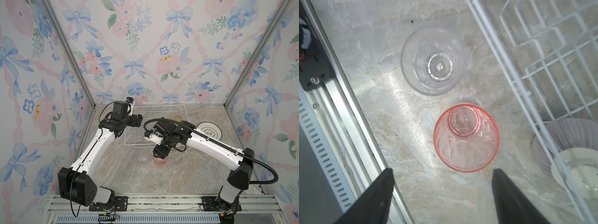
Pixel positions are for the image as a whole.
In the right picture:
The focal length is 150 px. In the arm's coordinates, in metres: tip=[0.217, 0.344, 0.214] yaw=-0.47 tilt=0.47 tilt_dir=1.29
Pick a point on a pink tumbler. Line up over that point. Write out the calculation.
Pink tumbler: pixel (465, 138)
Where the gripper would land: (450, 118)
Gap right in the image ≈ 0.029 m
Gap up in the image ≈ -0.036 m
Image right, in the arm's axes = (cos(yaw), sin(yaw)) = (cos(-0.47), sin(-0.47)) = (0.892, -0.453)
Image up, in the arm's axes = (-sin(yaw), cos(yaw)) = (0.453, 0.892)
Move = gap right × image right + gap up × image up = 0.029 × (0.892, -0.453) + (-0.036) × (0.453, 0.892) = (0.010, -0.045) m
Target = tip + move = (0.217, 0.344) + (0.010, -0.045) = (0.227, 0.299) m
Length of the move = √(0.010² + (-0.045)²) = 0.046 m
Lined up before moving (within 0.02 m)? 0.046 ≥ 0.02, so no
